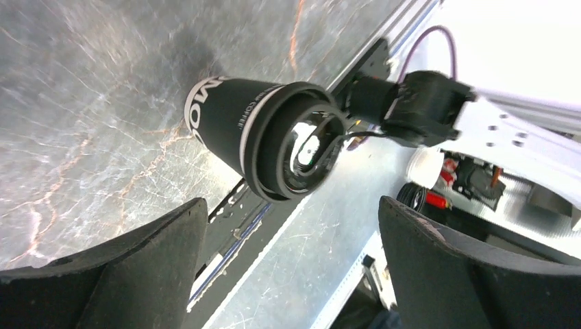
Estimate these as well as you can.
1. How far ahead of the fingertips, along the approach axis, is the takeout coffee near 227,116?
3.0 inches.
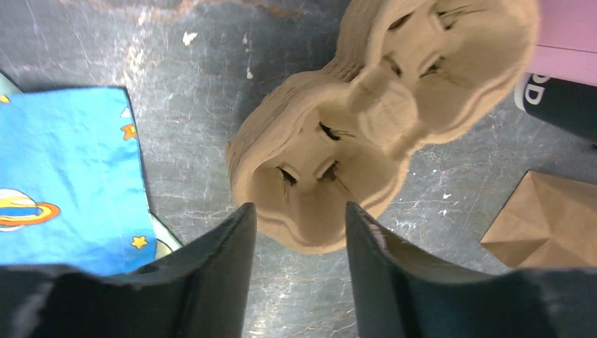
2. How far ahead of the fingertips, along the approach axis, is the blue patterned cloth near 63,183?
2.1 inches.
